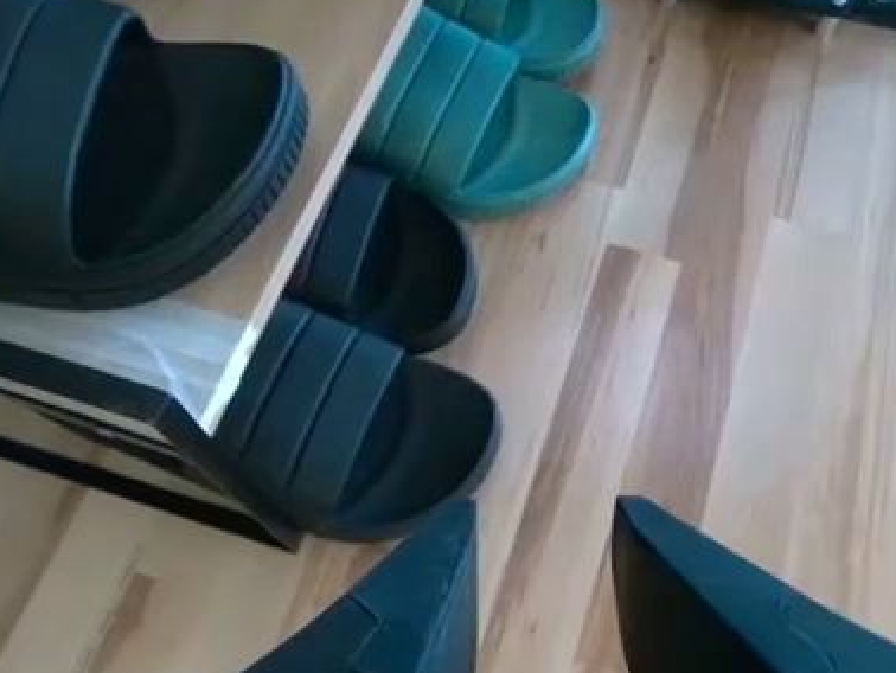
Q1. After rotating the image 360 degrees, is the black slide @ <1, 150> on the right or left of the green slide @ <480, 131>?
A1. Left

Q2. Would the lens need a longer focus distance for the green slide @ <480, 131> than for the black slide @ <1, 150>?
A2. Yes

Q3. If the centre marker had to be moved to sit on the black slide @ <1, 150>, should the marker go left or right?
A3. Left

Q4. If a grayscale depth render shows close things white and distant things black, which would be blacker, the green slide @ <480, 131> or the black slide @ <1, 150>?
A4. The green slide

